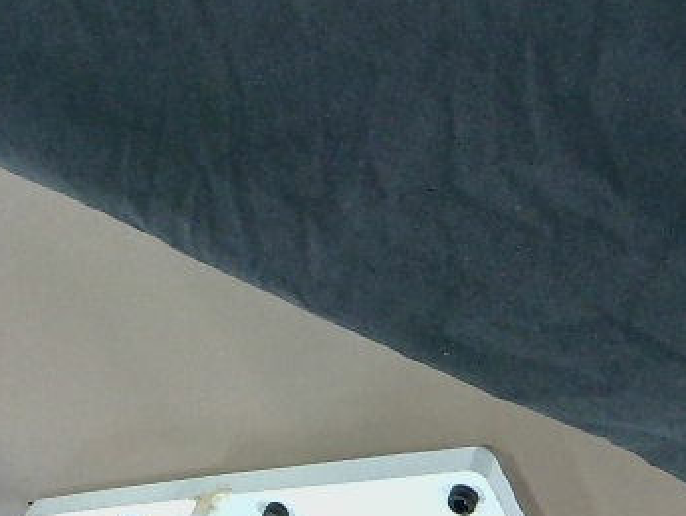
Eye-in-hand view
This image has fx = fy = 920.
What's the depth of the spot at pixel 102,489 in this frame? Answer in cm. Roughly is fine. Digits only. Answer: 41
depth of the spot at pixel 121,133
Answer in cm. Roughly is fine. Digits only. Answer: 29
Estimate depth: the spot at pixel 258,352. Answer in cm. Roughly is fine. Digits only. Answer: 34
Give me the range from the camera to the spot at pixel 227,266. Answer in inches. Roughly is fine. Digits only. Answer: 12
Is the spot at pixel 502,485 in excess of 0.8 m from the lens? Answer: no
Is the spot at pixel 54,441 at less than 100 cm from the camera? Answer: yes
